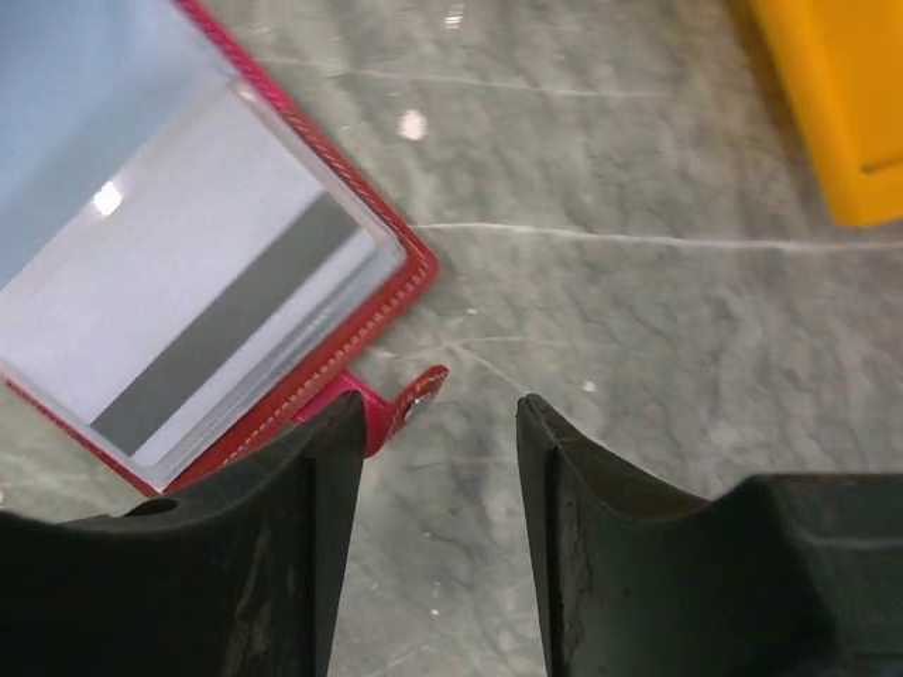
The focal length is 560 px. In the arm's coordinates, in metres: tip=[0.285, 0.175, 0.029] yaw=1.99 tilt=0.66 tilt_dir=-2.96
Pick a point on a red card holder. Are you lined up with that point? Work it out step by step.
Red card holder: pixel (320, 377)
Where the gripper would land if lowered straight down: (438, 371)
Error right in the image: about -0.034 m
Error up in the image: about 0.002 m
Image right, in the arm's axes = (cos(yaw), sin(yaw)) = (cos(1.99), sin(1.99)) = (-0.407, 0.913)
Image up, in the arm's axes = (-sin(yaw), cos(yaw)) = (-0.913, -0.407)
Move = error right * image right + error up * image up = -0.034 * (-0.407, 0.913) + 0.002 * (-0.913, -0.407) = (0.012, -0.032) m
Goal = tip + move = (0.285, 0.175) + (0.012, -0.032) = (0.297, 0.143) m
Length of the move = sqrt(0.012^2 + (-0.032)^2) = 0.034 m
Lined up (within 0.02 m)? 0.034 >= 0.02, so no
